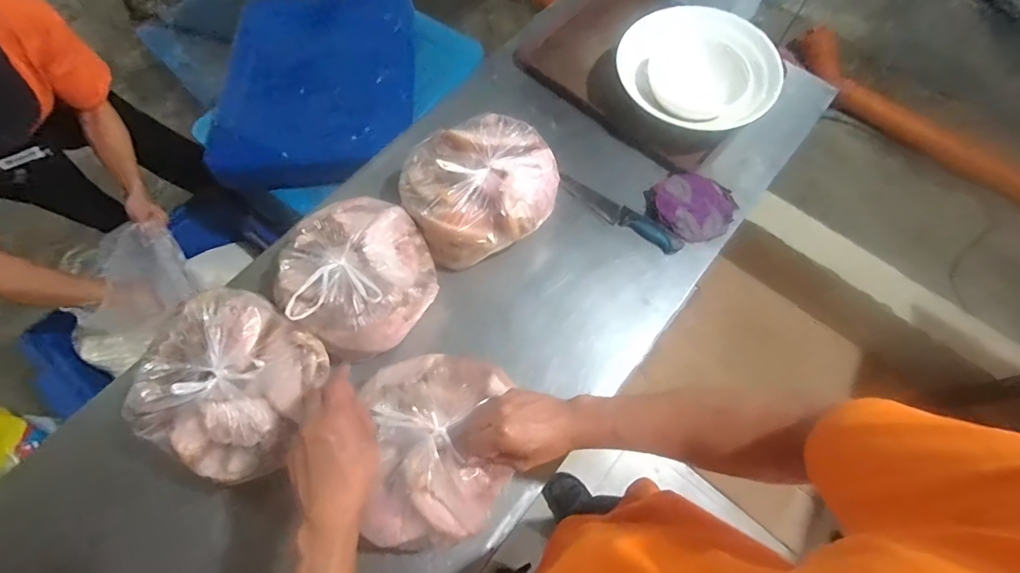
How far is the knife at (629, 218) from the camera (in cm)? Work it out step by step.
Edges: (560, 183), (681, 249)
Real span across the view ≈ 24.5 cm
Span in pixels = √((681 - 560)² + (249 - 183)²) = 138 px
Focal length ≈ 460 px
Depth = focal length · real span / span in pixels = 460 · 24.5 / 138 = 81.7 cm
